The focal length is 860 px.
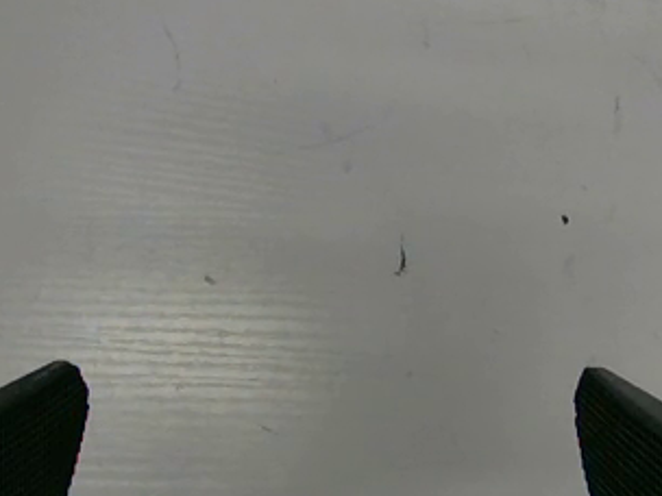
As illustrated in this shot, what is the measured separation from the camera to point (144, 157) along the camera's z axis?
0.310 m

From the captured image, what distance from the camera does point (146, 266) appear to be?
301 mm

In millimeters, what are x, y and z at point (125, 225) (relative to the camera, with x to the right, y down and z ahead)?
(-72, -8, 303)

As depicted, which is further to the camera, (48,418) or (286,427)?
(286,427)

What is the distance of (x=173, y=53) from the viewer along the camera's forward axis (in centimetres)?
32.1

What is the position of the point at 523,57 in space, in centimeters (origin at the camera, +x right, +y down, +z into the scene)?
(7.6, -7.5, 33.6)

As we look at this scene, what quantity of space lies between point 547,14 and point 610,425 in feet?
0.812

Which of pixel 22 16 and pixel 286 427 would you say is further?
pixel 22 16

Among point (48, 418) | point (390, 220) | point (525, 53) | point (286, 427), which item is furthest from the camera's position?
point (525, 53)

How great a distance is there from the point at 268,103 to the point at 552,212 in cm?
11.4

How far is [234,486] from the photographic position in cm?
28.5

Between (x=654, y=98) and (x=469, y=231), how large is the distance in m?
0.097

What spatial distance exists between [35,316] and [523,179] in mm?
183

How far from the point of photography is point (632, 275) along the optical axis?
318mm

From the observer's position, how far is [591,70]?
33.7 centimetres

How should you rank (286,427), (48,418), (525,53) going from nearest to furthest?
(48,418), (286,427), (525,53)

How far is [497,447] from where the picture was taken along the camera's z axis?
29.7 cm

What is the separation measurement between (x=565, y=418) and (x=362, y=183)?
0.113 m

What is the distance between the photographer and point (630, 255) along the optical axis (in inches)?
12.61

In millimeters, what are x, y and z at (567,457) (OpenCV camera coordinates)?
(85, 75, 299)

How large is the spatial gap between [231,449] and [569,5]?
21.8cm

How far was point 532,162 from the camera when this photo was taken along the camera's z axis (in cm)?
32.5

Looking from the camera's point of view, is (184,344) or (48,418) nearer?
(48,418)
